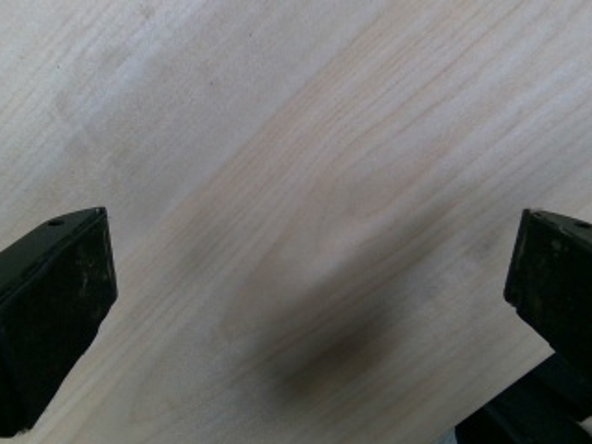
Looking at this photo, what's the depth of pixel (80, 69)?
Roughly 4.2 inches.
In this photo, does pixel (339, 420) lie less than 4 inches from the point the shot was taken from?
No.
Along the viewing direction, how far away is pixel (505, 332)?
Roughly 4.7 inches.
how about pixel (531, 363), is it farther than 2 inches from the camera
Yes.
Is pixel (47, 383) out past 5 inches from the camera?
No.
What's the distance from my viewpoint to pixel (135, 363)?
Roughly 4.8 inches.
Guess how far pixel (417, 345) is from the lens.
Roughly 4.7 inches.
What's the 3D distance pixel (531, 363) to pixel (505, 332)?
Roughly 0.5 inches.
